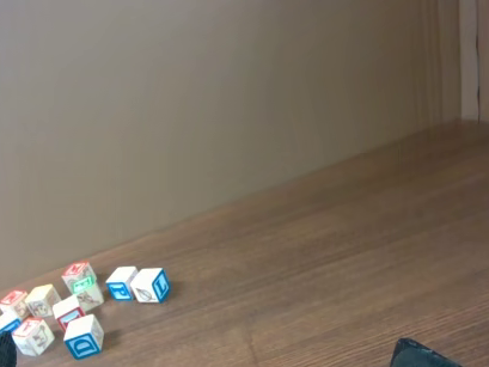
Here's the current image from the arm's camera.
Hey, how wide's the blue-edged cube at x=83, y=338 (centimeters)? A rough figure will do. Return JSON.
Answer:
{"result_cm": 4}
i need the depth for the red-faced cube at x=67, y=310
[centimeters] A rough figure will do. Return JSON.
Answer:
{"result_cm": 45}
what depth is the blue-edged cube at x=83, y=338 at
[centimeters] A rough figure will do. Return JSON.
Answer:
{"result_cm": 40}
